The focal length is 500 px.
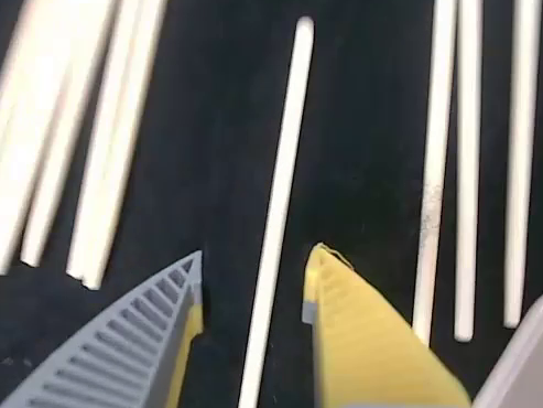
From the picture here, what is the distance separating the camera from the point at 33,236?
164 mm

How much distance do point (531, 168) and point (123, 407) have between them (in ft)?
0.524

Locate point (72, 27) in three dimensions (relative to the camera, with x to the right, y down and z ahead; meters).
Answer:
(-0.066, -0.059, 0.162)

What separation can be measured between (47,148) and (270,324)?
0.096 metres

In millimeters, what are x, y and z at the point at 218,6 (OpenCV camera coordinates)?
(-18, -67, 167)

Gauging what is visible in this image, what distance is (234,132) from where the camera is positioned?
0.556ft

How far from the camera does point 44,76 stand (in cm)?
16.2

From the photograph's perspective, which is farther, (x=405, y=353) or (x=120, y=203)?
(x=120, y=203)

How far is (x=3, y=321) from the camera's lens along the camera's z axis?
0.166m

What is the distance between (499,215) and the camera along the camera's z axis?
7.15 inches

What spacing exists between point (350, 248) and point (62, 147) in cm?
10.4

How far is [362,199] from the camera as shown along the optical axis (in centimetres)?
17.5

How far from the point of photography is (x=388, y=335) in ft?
0.327

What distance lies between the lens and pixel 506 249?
18.3 cm

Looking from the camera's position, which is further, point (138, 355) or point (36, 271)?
point (36, 271)

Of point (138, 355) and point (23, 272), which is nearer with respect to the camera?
point (138, 355)

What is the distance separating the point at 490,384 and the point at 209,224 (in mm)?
114

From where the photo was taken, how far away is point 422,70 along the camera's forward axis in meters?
0.175

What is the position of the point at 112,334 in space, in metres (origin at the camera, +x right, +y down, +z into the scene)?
(-0.031, 0.026, 0.098)

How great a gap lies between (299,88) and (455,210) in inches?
2.70

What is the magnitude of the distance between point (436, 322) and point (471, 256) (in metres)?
0.026
